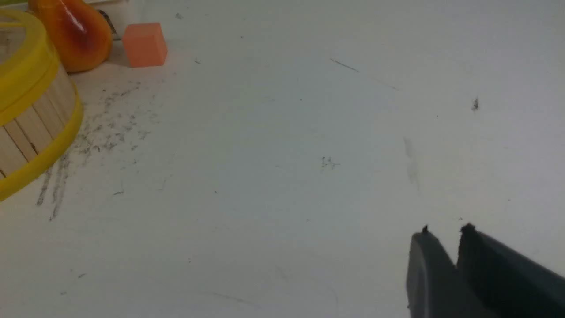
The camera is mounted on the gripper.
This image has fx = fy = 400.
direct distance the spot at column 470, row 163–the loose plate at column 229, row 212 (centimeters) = no loose plate visible
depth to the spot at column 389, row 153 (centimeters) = 32.1
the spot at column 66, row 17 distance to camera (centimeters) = 40.3
